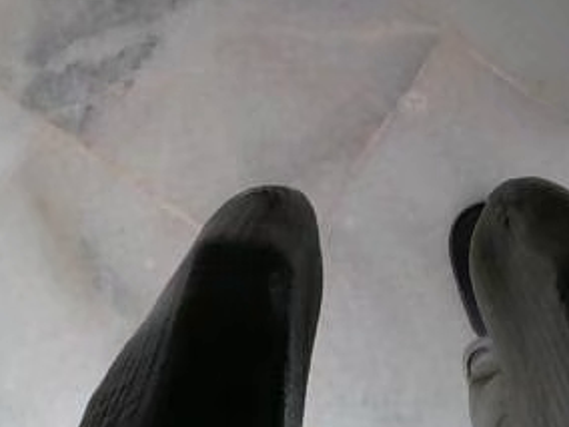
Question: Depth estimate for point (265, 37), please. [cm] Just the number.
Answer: 67.9

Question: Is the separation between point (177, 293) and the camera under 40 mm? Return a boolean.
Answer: false

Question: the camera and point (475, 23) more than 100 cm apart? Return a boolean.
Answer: false

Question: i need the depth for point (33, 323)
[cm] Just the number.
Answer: 73.8

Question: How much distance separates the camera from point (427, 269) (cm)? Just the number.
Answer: 65.3

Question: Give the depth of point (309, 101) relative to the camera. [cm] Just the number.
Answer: 67.2

